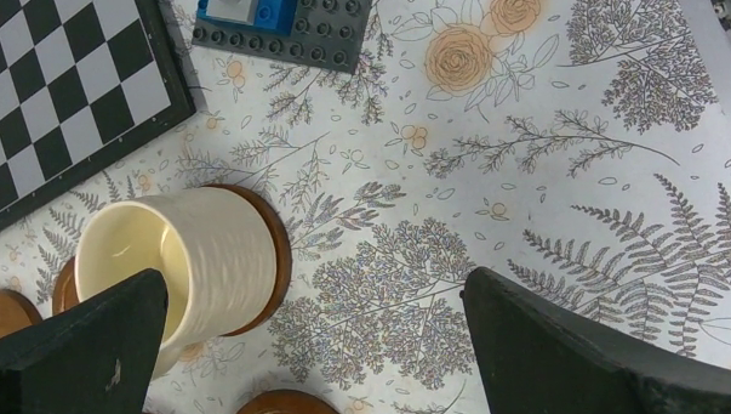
[request] Which is at less depth: the spot at column 477, row 35 or the spot at column 243, row 386?
[reply] The spot at column 477, row 35.
[request] What depth would a depth sensor at the camera report for the spot at column 192, row 378?
[reply] Around 0.391 m.
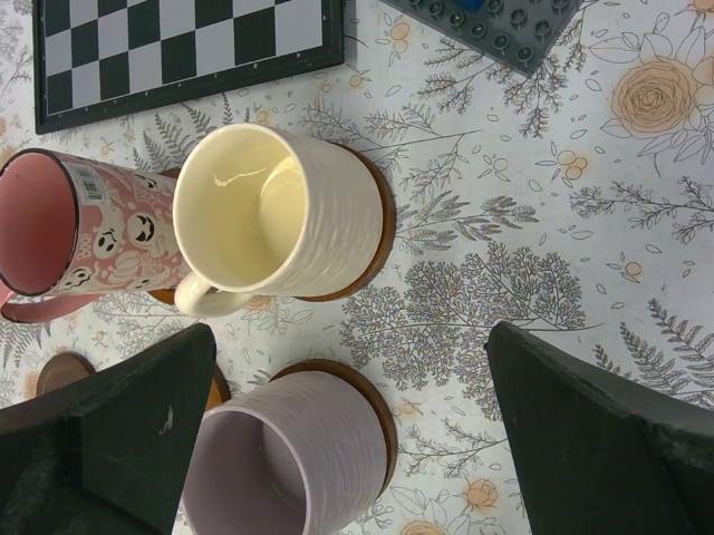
[request] Which is at less depth: the spot at column 195, row 359 or the spot at column 544, row 509?
[reply] The spot at column 544, row 509.
[request] What depth would a depth sensor at the camera report for the spot at column 239, row 51?
[reply] Around 0.346 m.
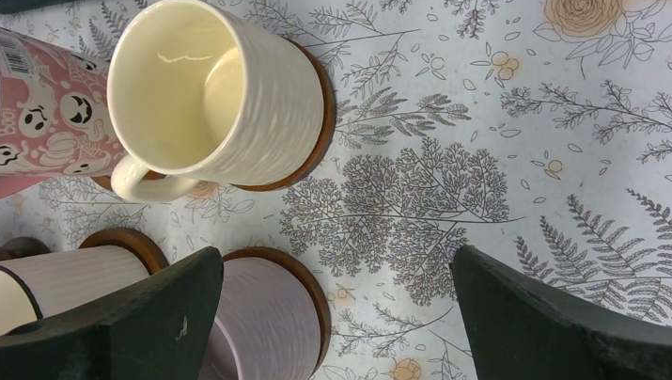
[request] Which is at less depth: the spot at column 558, row 324 or the spot at column 41, row 55?
[reply] The spot at column 558, row 324.
[request] What depth would a depth sensor at the camera report for the spot at column 658, row 136?
[reply] Around 0.219 m.
